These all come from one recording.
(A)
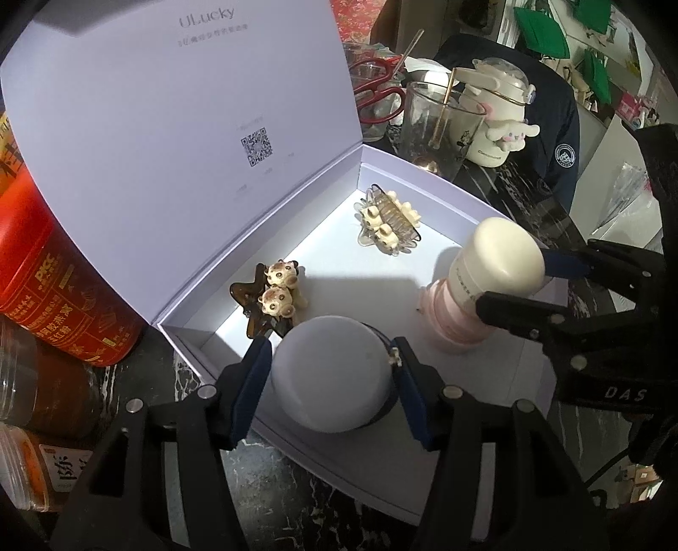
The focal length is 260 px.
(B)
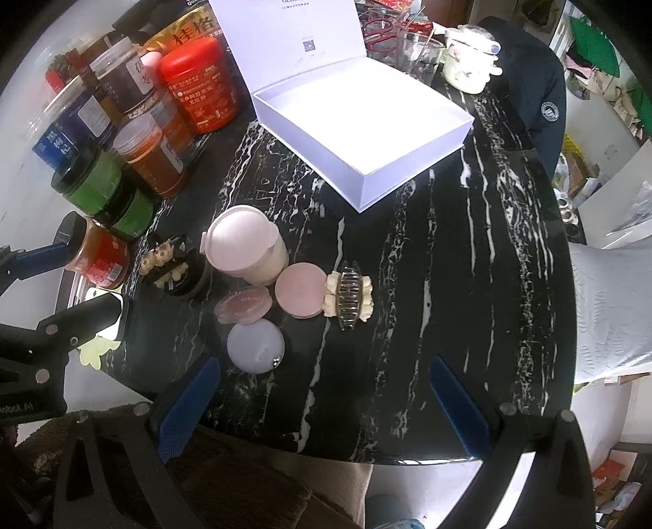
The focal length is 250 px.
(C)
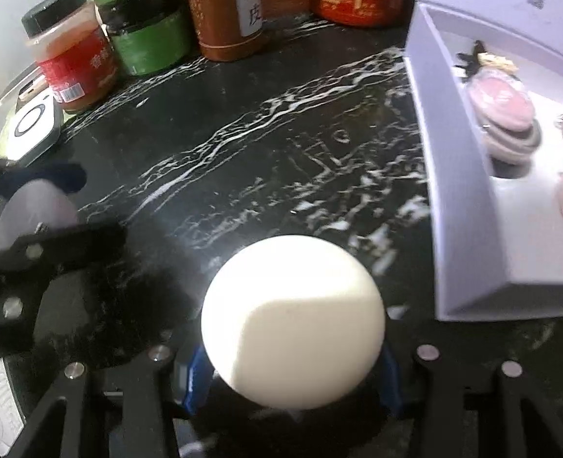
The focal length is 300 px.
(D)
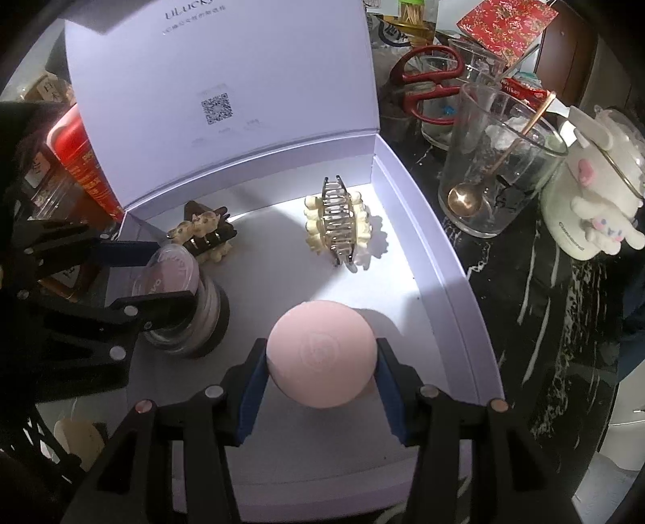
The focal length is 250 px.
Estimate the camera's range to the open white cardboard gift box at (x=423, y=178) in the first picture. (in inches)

8.3 inches.

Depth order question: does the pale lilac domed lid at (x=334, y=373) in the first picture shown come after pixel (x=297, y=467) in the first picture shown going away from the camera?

No.

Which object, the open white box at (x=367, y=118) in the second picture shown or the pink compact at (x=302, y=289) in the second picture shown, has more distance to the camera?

The open white box.

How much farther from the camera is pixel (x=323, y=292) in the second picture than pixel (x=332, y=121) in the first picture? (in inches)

1.7 inches.

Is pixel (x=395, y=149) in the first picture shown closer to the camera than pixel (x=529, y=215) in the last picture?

No.

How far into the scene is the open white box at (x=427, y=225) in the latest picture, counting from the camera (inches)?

5.4 inches.

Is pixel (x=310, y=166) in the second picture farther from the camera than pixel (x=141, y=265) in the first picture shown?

Yes.

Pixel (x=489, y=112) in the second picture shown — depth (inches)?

13.4 inches.

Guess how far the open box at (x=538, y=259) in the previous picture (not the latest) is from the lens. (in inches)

5.4 inches.

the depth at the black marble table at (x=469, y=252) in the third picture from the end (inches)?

10.0 inches.

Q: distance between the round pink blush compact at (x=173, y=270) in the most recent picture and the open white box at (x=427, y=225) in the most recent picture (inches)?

6.5 inches.

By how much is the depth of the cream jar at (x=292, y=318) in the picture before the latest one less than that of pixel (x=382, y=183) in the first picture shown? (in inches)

6.6 inches.

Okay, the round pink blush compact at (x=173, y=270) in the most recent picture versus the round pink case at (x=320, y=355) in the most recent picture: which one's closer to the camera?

The round pink case.

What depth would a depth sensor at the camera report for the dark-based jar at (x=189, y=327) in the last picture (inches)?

5.4 inches.

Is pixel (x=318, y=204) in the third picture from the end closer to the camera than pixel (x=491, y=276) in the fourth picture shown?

No.

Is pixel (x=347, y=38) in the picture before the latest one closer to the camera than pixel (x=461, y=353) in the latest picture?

No.

